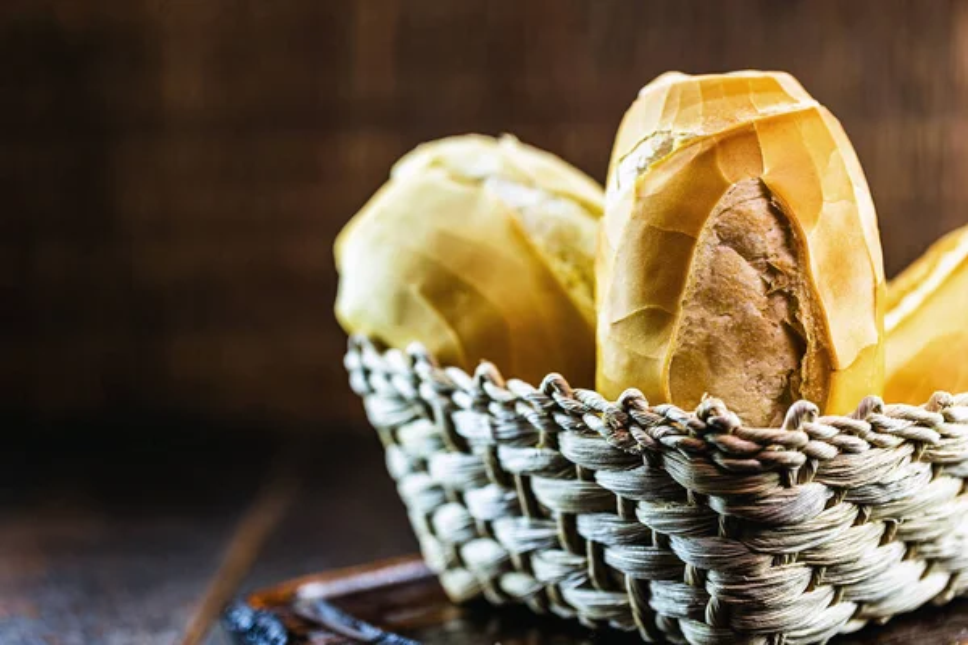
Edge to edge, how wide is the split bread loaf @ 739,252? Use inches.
2.9

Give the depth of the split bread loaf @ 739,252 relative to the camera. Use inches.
17.5

